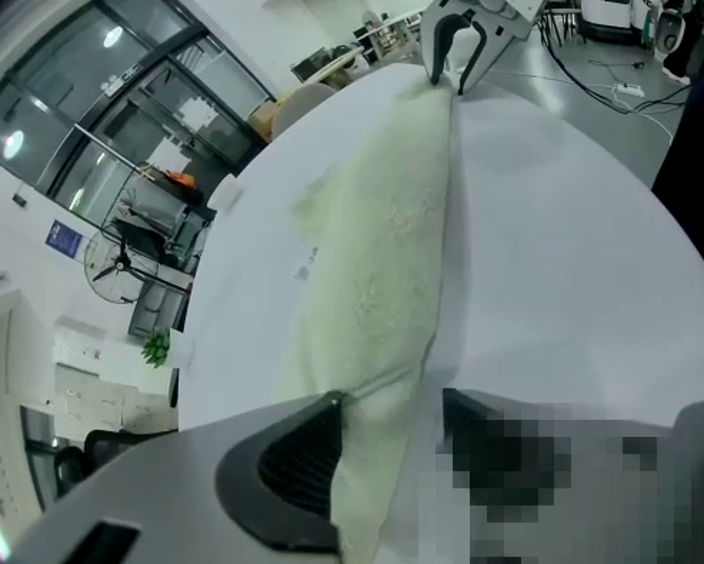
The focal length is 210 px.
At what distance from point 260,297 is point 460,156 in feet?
0.872

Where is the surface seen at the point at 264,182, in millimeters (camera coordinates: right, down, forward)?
(-188, -210, 429)

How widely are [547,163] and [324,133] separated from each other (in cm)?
36.9

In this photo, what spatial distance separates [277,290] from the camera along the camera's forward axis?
0.242 metres

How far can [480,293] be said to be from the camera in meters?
0.118

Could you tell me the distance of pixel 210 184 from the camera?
2.901 meters

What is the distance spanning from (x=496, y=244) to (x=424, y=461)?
5.71 inches

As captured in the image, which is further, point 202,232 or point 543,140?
point 202,232

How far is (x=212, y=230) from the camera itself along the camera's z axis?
0.538 metres

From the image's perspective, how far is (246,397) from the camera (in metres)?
0.211

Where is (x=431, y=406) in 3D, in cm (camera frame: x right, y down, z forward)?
(4.5, 7.4, 11.0)

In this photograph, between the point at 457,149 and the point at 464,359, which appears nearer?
the point at 464,359

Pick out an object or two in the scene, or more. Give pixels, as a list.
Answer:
- towel (380, 254)

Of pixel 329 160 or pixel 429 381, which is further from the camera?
pixel 329 160

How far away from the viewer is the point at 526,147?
0.433ft

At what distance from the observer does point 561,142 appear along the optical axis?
0.372 feet

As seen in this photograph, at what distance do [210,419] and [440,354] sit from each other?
0.314 meters

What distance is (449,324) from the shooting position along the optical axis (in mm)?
122
